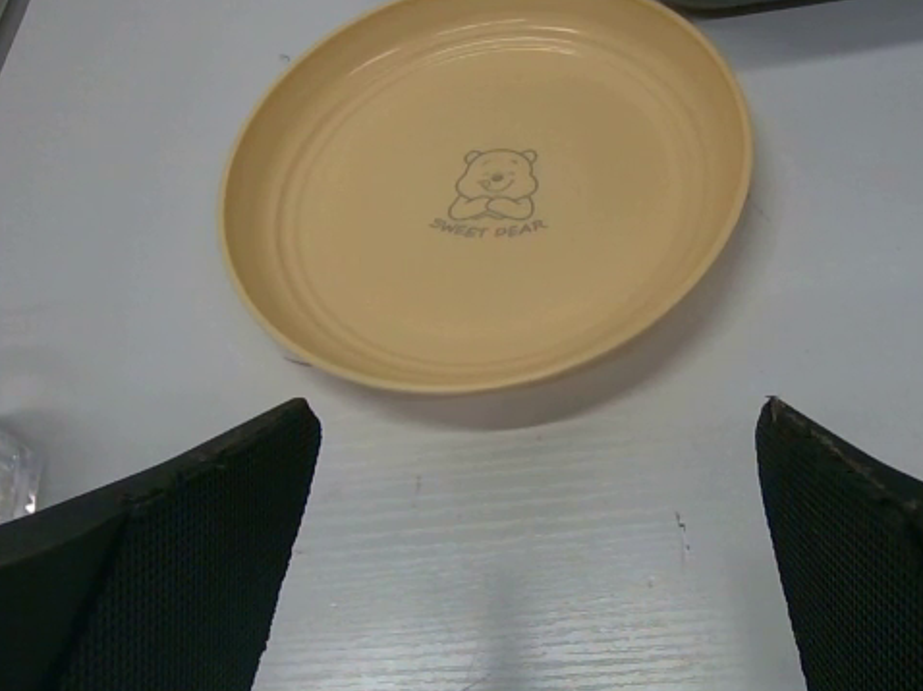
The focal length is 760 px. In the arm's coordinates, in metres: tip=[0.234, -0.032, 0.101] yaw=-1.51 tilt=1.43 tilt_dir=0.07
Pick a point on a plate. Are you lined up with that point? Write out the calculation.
Plate: pixel (495, 174)
Spot straight below the gripper: (575, 542)
Gap right in the picture ≈ -0.031 m
Gap up in the picture ≈ 0.143 m
Picture right, in the arm's axes = (cos(yaw), sin(yaw)) = (cos(-1.51), sin(-1.51)) = (0.061, -0.998)
Picture up, in the arm's axes = (-sin(yaw), cos(yaw)) = (0.998, 0.061)
Move = gap right · picture right + gap up · picture up = -0.031 · (0.061, -0.998) + 0.143 · (0.998, 0.061) = (0.141, 0.040) m
Goal = tip + move = (0.234, -0.032) + (0.141, 0.040) = (0.375, 0.008) m
Distance to move = √(0.141² + 0.040²) = 0.147 m
Lined up (within 0.02 m)? 0.147 ≥ 0.02, so no
